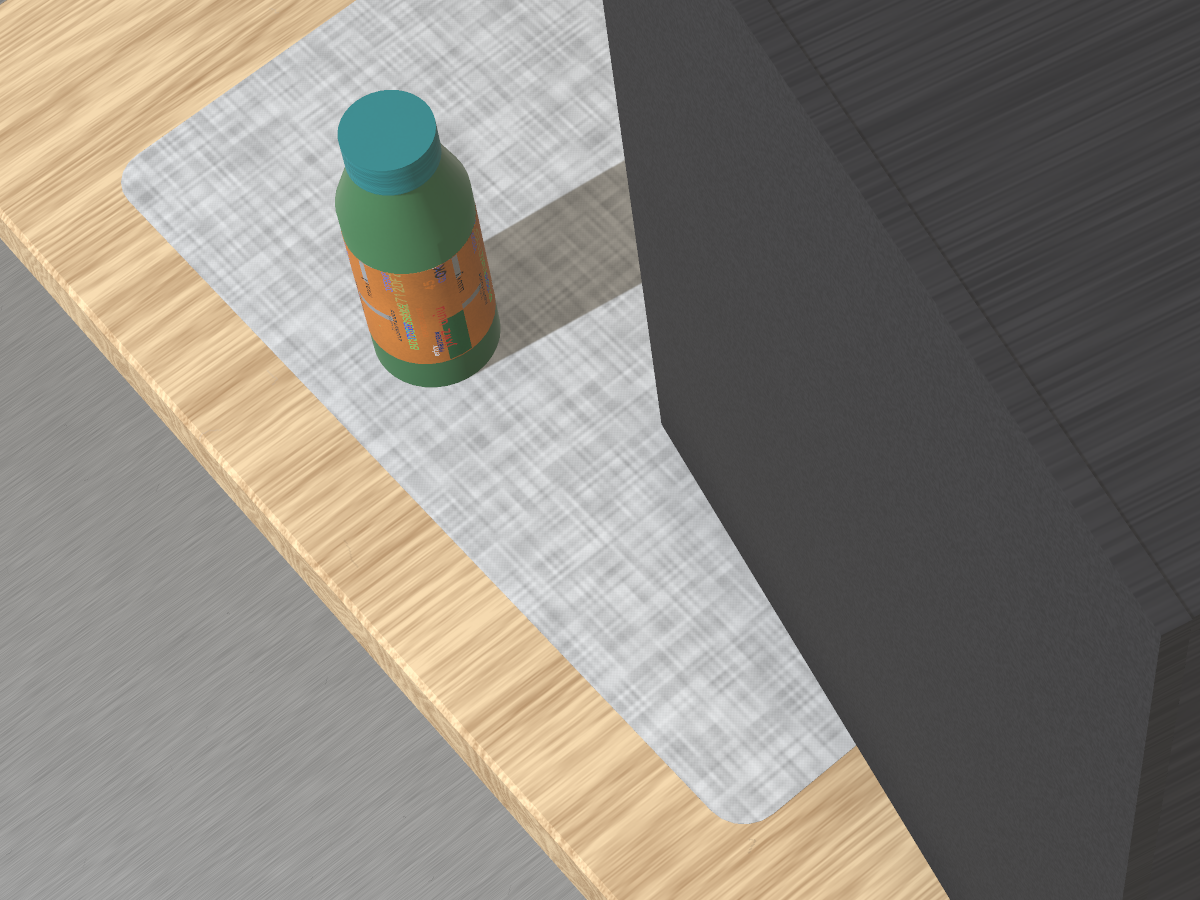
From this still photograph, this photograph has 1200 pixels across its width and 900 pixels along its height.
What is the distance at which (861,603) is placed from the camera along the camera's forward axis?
0.878 meters

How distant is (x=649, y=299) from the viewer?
0.963 meters

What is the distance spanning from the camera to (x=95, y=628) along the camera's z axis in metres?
2.059

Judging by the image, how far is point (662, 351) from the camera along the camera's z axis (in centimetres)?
98.0

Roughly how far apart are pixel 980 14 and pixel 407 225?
296 mm

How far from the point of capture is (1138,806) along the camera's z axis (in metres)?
0.711

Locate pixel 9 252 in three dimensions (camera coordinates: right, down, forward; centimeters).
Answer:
(-41.0, -13.7, 221.2)

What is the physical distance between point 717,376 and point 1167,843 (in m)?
0.193

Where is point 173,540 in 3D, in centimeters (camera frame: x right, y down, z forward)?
(-27.9, 5.9, 208.7)

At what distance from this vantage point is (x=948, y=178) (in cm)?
69.6

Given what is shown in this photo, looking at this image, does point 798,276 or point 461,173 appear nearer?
point 798,276

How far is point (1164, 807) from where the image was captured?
947 mm

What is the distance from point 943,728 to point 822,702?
13.1 centimetres

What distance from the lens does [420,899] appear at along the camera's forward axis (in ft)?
6.385

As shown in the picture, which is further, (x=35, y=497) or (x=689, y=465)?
(x=35, y=497)

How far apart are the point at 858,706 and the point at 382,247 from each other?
0.202m

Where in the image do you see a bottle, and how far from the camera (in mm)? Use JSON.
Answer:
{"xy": [414, 242], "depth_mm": 979}
